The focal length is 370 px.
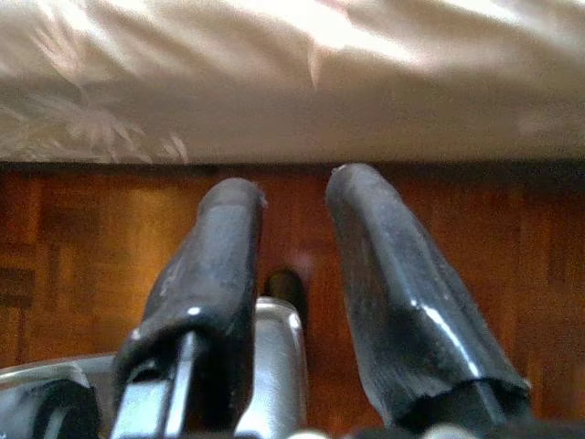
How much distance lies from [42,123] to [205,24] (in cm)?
26.4

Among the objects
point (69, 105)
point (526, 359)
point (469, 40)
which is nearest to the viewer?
point (469, 40)

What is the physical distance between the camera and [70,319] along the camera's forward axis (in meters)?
0.739

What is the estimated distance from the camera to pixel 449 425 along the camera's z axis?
6.2 centimetres

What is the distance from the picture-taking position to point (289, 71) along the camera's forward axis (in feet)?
1.043

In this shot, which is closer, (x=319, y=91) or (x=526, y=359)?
(x=319, y=91)

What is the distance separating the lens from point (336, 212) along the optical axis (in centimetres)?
9.1

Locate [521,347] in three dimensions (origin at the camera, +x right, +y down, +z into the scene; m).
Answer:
(0.429, 0.245, 0.666)

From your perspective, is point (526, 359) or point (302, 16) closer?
point (302, 16)

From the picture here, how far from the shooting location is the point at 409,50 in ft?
0.949

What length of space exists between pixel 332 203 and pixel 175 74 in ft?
0.957

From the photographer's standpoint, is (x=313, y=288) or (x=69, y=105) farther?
(x=313, y=288)

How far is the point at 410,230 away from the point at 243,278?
0.031 meters

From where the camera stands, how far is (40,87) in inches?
14.35

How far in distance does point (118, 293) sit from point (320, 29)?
25.62 inches

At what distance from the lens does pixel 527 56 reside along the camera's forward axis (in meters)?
0.286

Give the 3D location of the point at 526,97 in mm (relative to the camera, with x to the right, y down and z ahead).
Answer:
(214, -105, 325)

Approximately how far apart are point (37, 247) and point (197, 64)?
2.084ft

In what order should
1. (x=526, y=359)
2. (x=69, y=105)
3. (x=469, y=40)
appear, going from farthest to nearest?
(x=526, y=359)
(x=69, y=105)
(x=469, y=40)

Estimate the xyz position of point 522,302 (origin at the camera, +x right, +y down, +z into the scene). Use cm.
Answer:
(43.0, 16.1, 66.5)

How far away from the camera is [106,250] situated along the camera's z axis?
2.418ft

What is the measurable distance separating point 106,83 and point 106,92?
0.66 inches

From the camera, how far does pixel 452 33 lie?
0.279 meters
